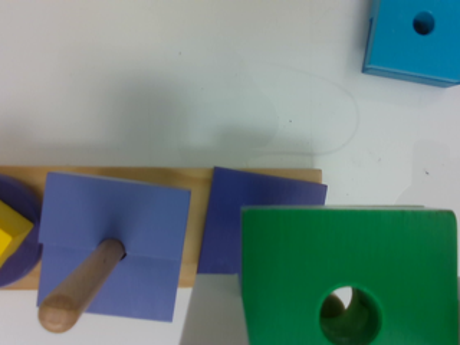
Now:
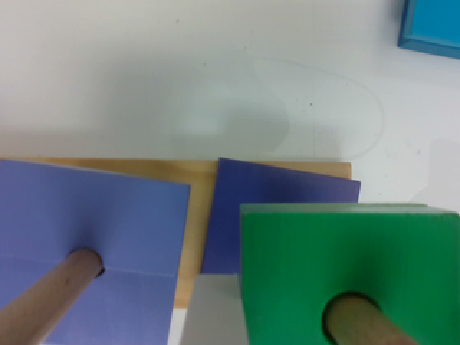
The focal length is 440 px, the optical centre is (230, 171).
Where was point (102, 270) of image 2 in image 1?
[124, 255]
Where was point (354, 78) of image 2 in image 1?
[325, 99]
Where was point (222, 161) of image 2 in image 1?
[216, 169]
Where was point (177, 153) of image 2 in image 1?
[179, 161]
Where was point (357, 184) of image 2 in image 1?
[324, 188]
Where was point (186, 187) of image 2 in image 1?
[187, 192]
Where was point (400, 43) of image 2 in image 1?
[363, 70]
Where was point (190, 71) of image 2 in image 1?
[190, 94]
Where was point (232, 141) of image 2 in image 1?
[224, 151]
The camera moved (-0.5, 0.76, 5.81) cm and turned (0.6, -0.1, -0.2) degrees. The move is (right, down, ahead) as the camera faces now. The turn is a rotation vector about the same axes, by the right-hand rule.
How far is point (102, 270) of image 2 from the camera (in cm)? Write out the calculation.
Match in image 1: (124, 255)
Lens distortion: small
Without the rotation = (124, 255) rotated by (-0.6, 0.1, 0.2) degrees = (124, 259)
Shift in x = 124 - 102 = 22 px
Pixels from centre = 124 - 230 = -106 px
Depth = (focal length * move right - pixels from centre * move ahead) / shift = (440 * (-0.5) - (-106) * 5.81) / 22 = (-220 - (-615.86)) / 22 = 395.86 / 22 = 18.0 cm
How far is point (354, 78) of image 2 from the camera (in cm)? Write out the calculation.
Match in image 1: (325, 99)
Lens distortion: small
Without the rotation = (325, 99) rotated by (-0.6, 0.1, 0.2) degrees = (326, 104)
Shift in x = 326 - 354 = -28 px
Pixels from centre = 326 - 230 = 96 px
Depth = (focal length * move right - pixels from centre * move ahead) / shift = (440 * (-0.5) - 96 * 5.81) / (-28) = (-220 - 557.76) / (-28) = -777.76 / (-28) = 27.8 cm
